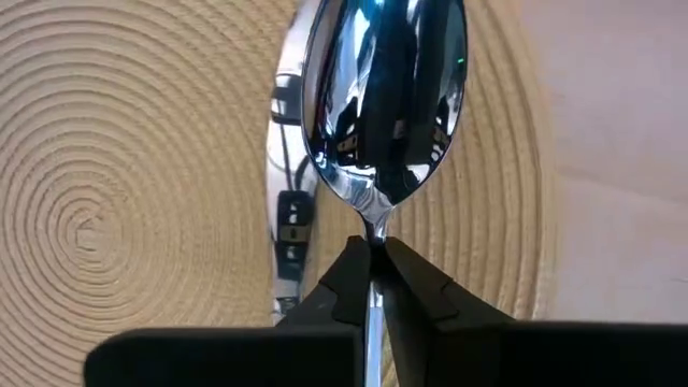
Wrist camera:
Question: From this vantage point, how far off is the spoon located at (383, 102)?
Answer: Estimated at 3.7 inches.

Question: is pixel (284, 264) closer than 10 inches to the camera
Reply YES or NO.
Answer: YES

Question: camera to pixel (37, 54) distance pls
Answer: Roughly 5.6 inches.

